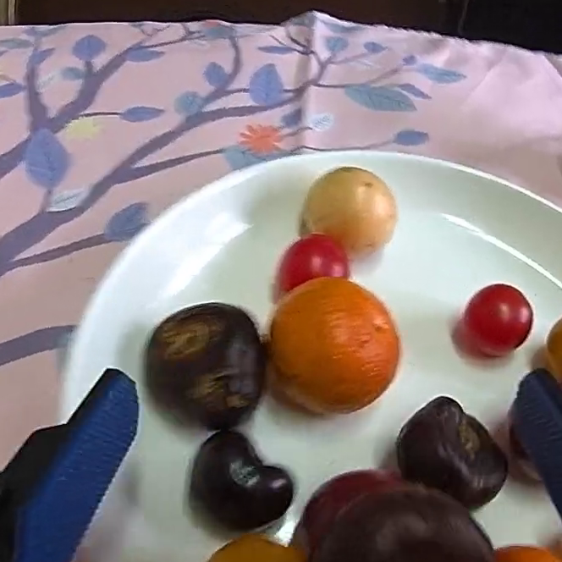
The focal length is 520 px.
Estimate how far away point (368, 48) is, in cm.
41.6
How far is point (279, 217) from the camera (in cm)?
23.2
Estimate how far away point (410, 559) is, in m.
0.096
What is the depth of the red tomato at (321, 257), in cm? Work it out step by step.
Physical span ≈ 2.7 cm
Opposite edges: (279, 269), (345, 251)
Span in pixels = √((345 - 279)² + (269 - 251)²) = 68 px
Depth = focal length · physical span / span in pixels = 520 · 2.7 / 68 = 20.6 cm
